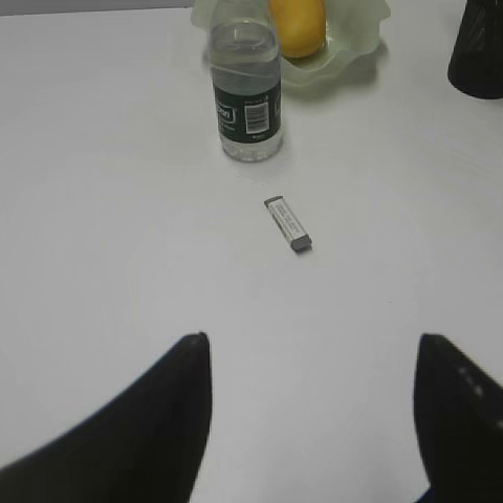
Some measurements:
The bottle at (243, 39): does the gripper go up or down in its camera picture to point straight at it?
Up.
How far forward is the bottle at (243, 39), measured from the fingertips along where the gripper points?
327 mm.
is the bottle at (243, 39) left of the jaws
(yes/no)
Yes.
